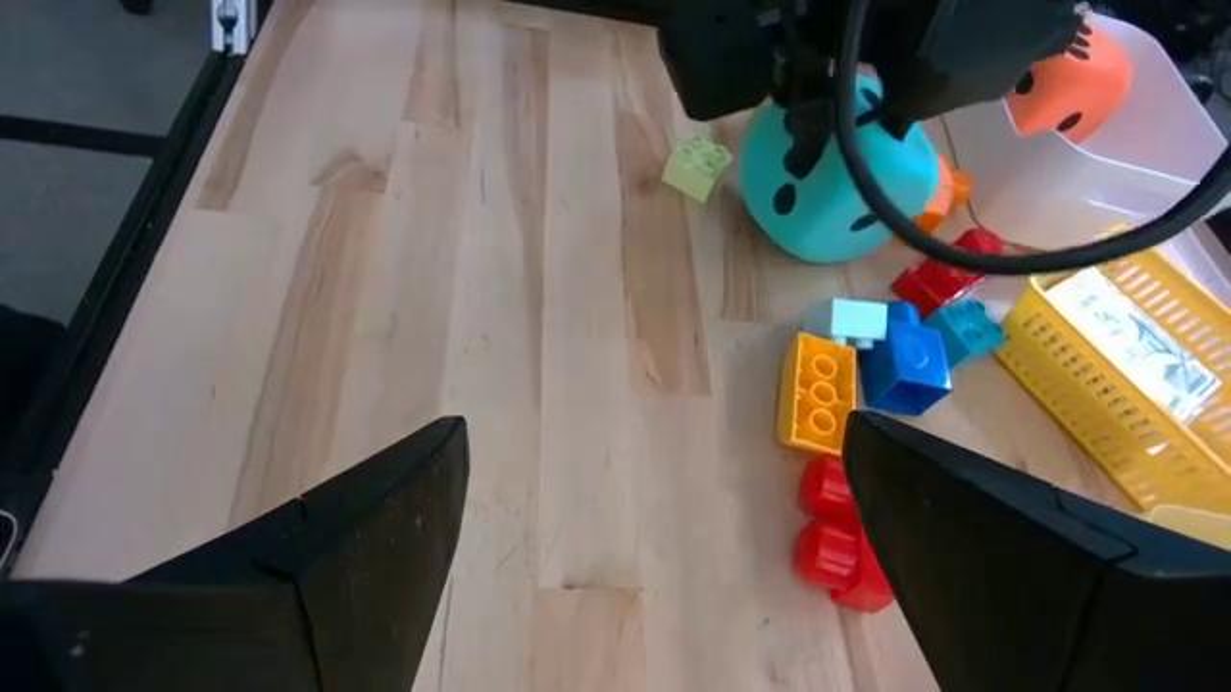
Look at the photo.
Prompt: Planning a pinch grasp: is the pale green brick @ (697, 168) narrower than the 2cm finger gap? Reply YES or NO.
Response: NO

